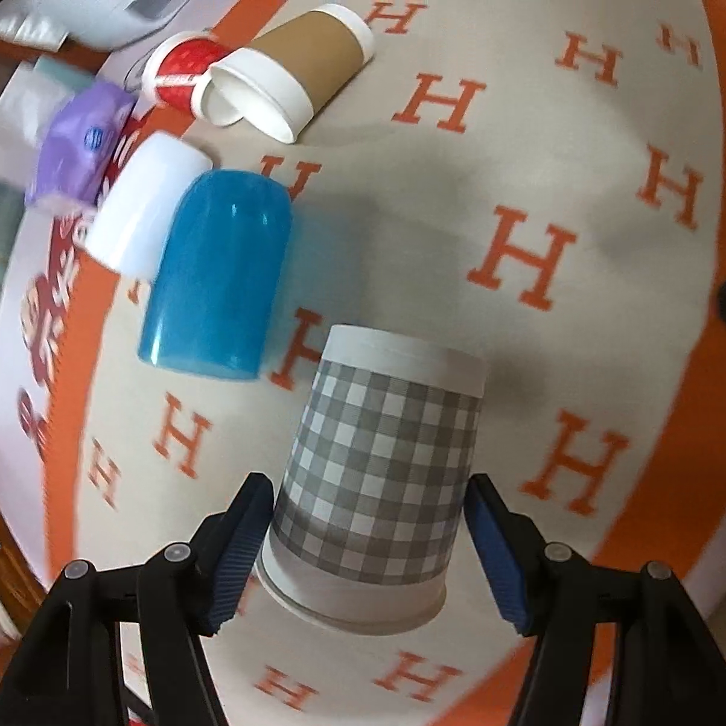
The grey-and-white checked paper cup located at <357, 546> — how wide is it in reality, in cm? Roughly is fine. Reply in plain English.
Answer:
The real-world width of the grey-and-white checked paper cup located at <357, 546> is close to 5cm.
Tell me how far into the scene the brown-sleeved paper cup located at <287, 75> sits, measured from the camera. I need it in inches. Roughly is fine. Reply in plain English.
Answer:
The brown-sleeved paper cup located at <287, 75> is at a depth of 6in.
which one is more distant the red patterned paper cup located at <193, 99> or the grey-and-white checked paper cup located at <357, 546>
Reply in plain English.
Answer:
Given the red patterned paper cup located at <193, 99> and the grey-and-white checked paper cup located at <357, 546>, the farther one from the lens is the red patterned paper cup.
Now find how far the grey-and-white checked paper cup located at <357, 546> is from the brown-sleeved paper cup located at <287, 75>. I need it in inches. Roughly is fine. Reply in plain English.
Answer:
The segment joining the brown-sleeved paper cup located at <287, 75> and the grey-and-white checked paper cup located at <357, 546> has a length of 9in.
